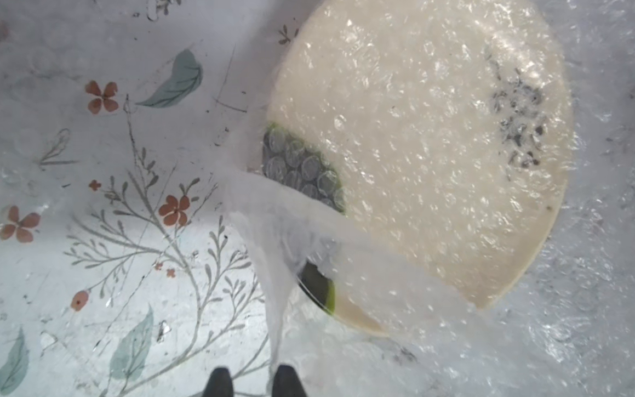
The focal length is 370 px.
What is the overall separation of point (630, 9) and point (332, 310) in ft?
0.654

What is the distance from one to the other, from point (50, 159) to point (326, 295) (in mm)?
120

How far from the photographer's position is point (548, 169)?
20.2 centimetres

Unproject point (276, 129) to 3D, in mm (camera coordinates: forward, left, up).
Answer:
(150, 18, 27)

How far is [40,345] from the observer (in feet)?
0.431

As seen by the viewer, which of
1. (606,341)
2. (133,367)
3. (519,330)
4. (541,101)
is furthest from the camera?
(606,341)

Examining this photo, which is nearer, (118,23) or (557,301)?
(118,23)

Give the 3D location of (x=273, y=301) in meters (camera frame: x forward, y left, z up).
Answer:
(0.164, 0.021, -0.042)

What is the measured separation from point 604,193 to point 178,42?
0.232 m

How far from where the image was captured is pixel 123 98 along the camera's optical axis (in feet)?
0.420

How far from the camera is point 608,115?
21.7 cm

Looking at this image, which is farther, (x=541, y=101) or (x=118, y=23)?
(x=541, y=101)

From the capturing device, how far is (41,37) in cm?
11.4

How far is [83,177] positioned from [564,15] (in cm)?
22.6

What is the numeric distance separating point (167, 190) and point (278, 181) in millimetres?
45

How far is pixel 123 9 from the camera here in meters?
0.123

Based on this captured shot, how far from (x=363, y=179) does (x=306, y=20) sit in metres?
0.068

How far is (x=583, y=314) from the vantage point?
0.238 meters

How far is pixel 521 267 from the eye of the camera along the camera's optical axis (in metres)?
0.205

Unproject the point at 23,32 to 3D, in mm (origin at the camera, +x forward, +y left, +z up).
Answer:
(111, 103, 55)

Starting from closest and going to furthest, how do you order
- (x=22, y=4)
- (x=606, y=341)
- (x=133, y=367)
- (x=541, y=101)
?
(x=22, y=4) < (x=133, y=367) < (x=541, y=101) < (x=606, y=341)

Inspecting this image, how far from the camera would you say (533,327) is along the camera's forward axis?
22.5 centimetres

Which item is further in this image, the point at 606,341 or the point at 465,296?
the point at 606,341
